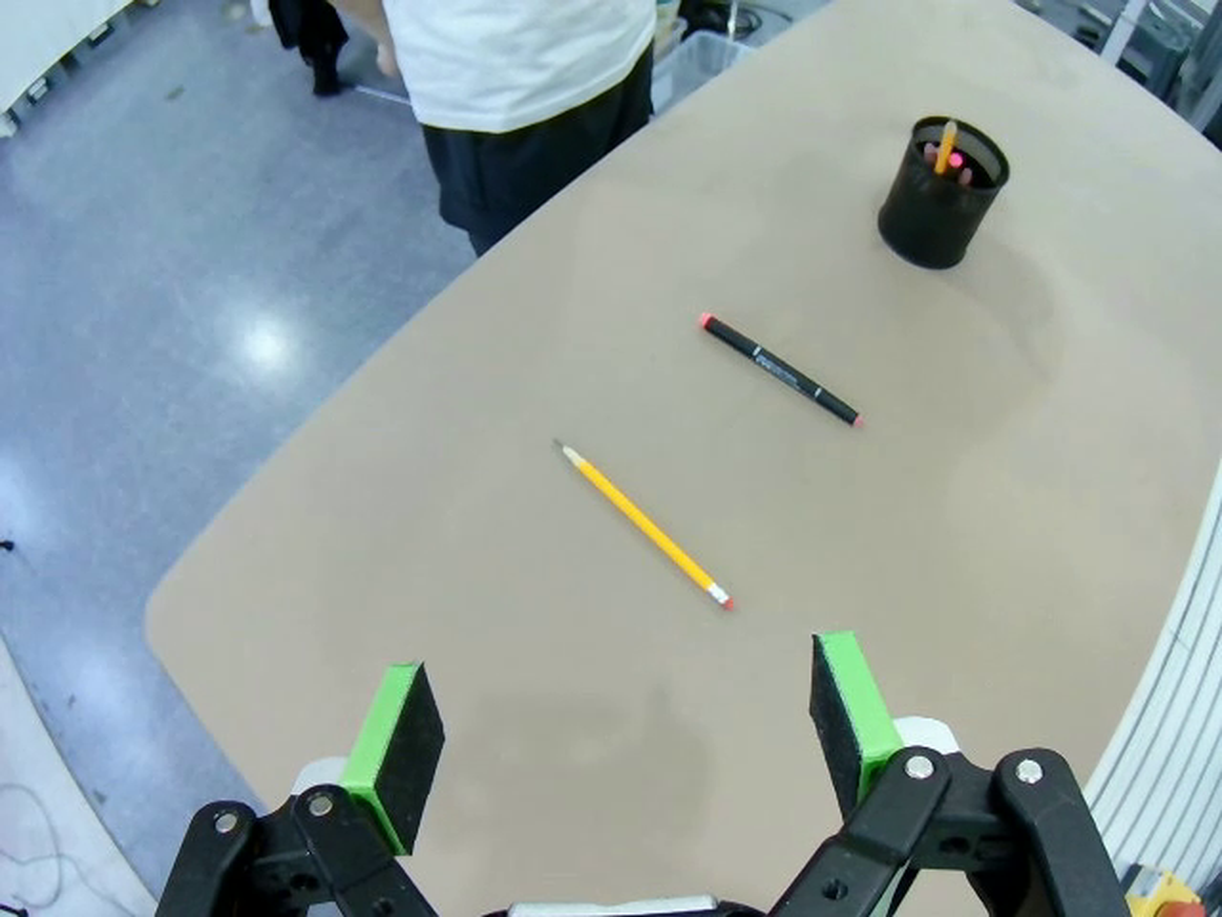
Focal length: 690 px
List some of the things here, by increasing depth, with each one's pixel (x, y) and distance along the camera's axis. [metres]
- yellow pencil: [594, 476]; 0.455 m
- black pen holder: [928, 218]; 0.469 m
- black marker pen: [795, 379]; 0.473 m
- clear plastic bin: [703, 56]; 1.742 m

